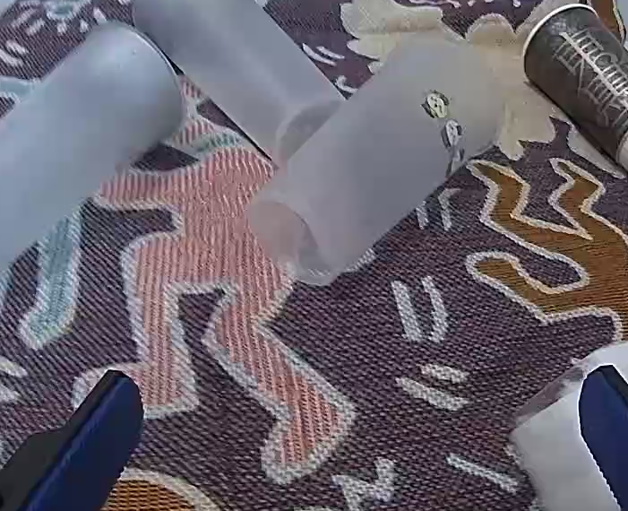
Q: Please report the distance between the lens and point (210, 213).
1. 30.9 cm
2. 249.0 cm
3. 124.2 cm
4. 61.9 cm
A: 1
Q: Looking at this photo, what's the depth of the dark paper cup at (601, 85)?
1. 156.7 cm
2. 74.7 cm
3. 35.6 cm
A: 3
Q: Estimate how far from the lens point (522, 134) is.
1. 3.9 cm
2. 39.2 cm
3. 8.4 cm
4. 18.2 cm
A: 2
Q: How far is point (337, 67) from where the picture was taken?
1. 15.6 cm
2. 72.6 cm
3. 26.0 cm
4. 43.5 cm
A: 4
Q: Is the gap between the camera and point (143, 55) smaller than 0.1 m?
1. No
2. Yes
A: 1
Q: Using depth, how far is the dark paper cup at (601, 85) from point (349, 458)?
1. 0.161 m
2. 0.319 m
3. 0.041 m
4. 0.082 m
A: 2
